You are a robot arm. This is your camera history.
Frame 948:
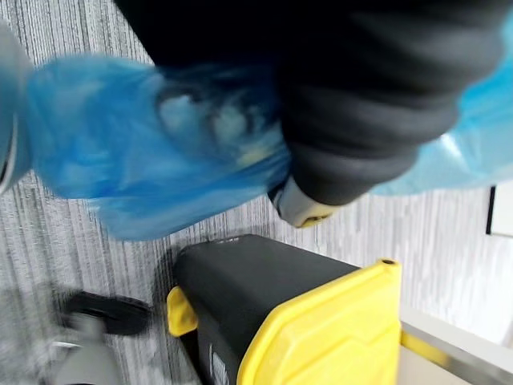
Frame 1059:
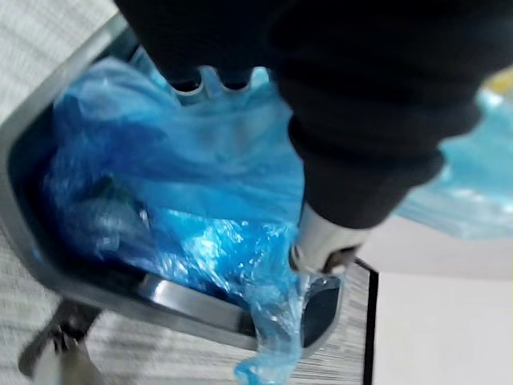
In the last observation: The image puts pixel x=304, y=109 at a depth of 6.0 cm.
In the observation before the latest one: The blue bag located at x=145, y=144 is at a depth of 11.2 cm.
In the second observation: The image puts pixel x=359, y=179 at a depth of 6.7 cm.
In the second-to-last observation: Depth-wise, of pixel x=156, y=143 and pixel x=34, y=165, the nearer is pixel x=156, y=143.
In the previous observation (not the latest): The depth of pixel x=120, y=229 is 12.8 cm.
